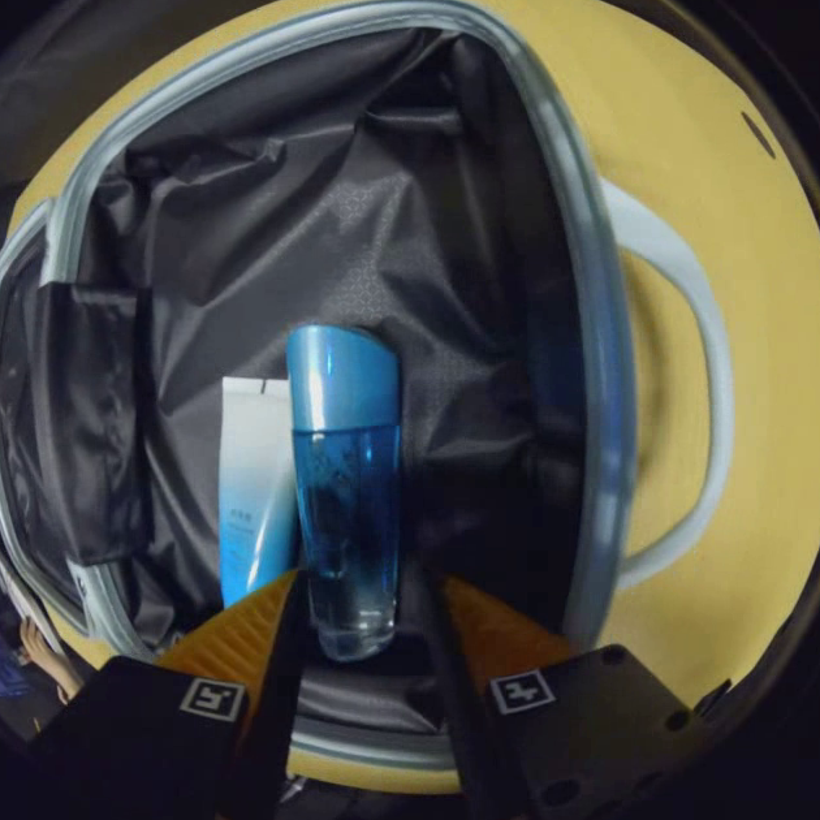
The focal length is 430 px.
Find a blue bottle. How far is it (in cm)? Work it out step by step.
Position in the image: (345, 370)
Opposite edges: (297, 493), (397, 493)
Size in pixels = 397 − 297 = 100 px
Actual size ≈ 3.3 cm
Distance = focal length × actual size / size in pixels = 430 × 3.3 / 100 = 14.2 cm
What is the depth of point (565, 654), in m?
0.079
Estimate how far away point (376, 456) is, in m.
0.137
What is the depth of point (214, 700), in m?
0.064
